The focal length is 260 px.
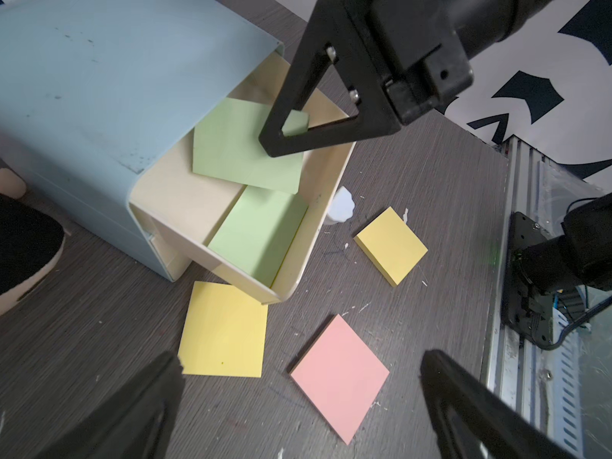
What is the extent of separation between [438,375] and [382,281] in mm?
251

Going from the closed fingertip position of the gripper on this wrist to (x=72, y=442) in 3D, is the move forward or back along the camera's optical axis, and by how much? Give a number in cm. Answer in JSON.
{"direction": "back", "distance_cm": 4.0}

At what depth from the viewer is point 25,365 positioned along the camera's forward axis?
0.660 ft

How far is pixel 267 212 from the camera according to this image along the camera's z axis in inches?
7.87

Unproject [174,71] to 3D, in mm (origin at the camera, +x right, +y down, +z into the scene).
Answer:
(-82, -93, 155)

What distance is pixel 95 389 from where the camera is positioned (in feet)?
0.686

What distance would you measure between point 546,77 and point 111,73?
679 millimetres

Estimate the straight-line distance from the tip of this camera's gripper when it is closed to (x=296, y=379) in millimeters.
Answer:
179

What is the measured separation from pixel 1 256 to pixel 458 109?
75.0 cm

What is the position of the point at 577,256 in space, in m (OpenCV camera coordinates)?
(0.319, 0.029, 0.317)

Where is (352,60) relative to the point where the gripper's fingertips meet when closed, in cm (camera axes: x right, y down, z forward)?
(2.4, -11.8, 1.6)

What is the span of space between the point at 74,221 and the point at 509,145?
2.543ft

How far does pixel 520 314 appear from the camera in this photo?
1.200ft

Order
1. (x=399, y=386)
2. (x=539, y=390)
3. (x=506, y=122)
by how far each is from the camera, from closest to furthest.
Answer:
(x=399, y=386) < (x=539, y=390) < (x=506, y=122)

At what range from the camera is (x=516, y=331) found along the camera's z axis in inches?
14.20

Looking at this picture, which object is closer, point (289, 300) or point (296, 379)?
point (296, 379)

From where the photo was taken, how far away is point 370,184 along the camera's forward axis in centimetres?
40.1

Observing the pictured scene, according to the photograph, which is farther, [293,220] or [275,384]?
[275,384]

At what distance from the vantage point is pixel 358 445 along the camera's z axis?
25.6 centimetres

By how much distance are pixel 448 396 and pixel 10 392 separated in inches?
11.92

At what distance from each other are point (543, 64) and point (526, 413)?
53.6 cm

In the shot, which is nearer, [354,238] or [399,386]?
[399,386]

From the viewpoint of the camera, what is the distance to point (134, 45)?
15.3 centimetres

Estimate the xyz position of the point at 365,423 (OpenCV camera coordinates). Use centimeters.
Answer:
(5.9, 18.2, 26.5)

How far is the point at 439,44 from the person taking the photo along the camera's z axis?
0.103 meters

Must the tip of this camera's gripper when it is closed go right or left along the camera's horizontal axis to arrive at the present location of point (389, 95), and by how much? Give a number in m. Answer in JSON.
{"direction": "right", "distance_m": 0.040}

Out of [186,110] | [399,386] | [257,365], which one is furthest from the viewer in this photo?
[399,386]
